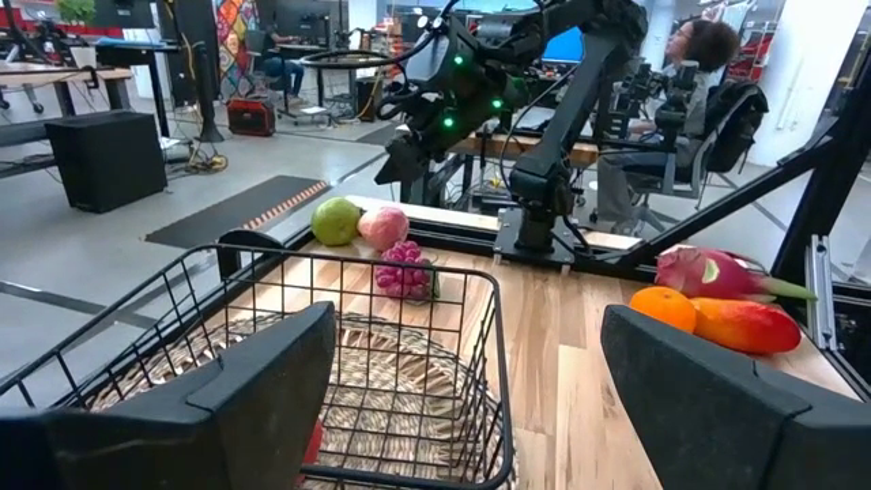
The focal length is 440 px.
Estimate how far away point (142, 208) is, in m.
2.94
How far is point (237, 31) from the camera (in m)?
4.84
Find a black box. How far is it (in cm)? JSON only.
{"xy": [104, 143], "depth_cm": 276.9}
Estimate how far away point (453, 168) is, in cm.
233.8
